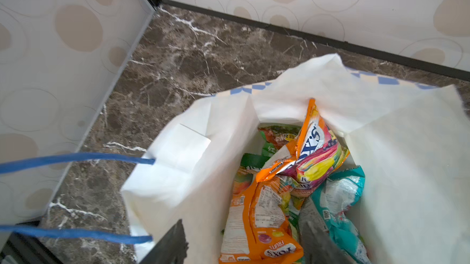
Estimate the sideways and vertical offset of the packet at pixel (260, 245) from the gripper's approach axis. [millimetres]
20 millimetres right / 146 millimetres down
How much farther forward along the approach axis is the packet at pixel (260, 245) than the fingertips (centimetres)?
approx. 8.7 centimetres
